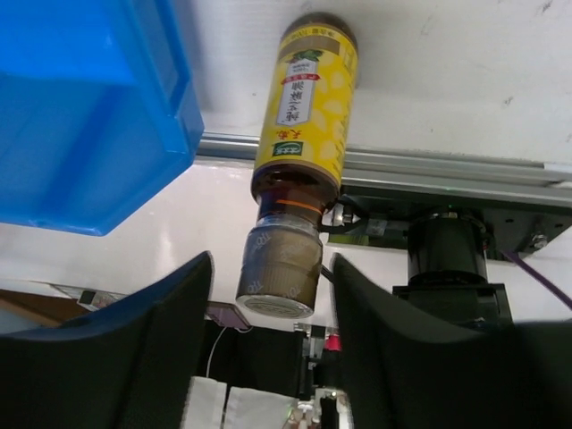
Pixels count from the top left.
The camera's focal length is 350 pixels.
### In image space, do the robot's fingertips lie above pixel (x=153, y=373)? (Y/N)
Y

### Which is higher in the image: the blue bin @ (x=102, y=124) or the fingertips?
the blue bin @ (x=102, y=124)

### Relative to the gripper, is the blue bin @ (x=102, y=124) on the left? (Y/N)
Y

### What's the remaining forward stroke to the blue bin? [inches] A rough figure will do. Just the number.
4

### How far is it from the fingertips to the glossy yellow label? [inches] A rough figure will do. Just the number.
2

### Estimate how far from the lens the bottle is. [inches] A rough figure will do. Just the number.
5

